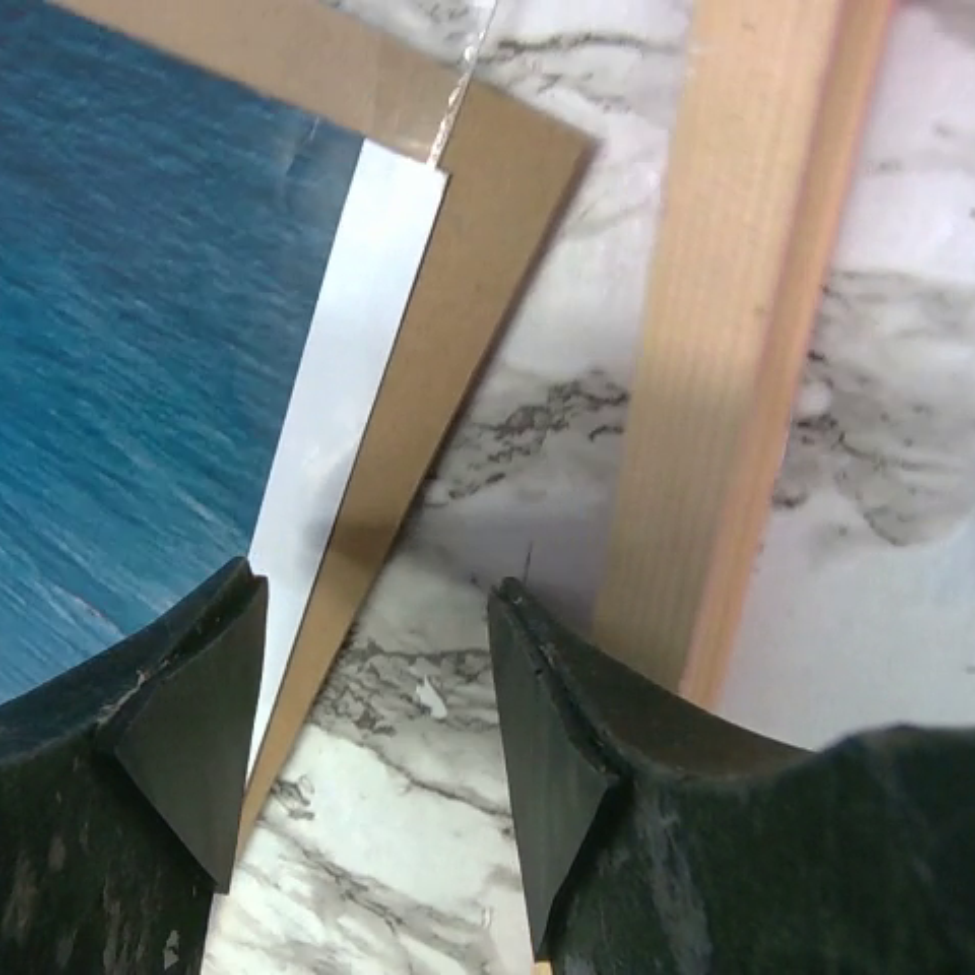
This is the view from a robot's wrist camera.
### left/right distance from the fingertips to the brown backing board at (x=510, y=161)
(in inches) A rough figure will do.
1 inch to the right.

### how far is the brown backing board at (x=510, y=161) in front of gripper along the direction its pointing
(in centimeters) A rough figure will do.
Roughly 4 centimeters.

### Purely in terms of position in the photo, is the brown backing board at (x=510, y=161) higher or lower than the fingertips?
In the photo, the brown backing board at (x=510, y=161) appears higher than the fingertips.

